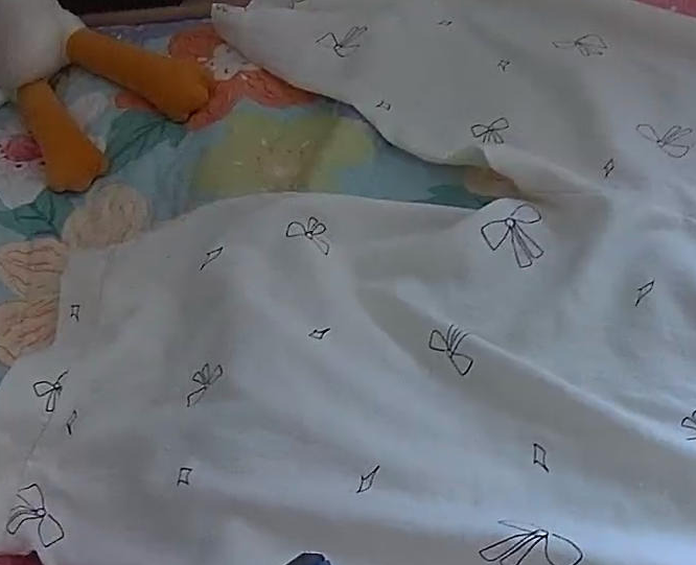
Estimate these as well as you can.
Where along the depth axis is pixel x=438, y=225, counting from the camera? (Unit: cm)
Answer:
44.5cm.
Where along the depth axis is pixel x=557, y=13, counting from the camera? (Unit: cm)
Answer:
55.9cm.
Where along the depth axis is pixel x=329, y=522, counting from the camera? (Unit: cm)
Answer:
33.0cm.
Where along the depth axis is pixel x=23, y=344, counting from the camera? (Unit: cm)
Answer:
46.5cm.
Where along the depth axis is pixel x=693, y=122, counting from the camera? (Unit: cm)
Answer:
46.1cm.
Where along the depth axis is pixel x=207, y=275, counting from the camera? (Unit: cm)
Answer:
43.8cm.
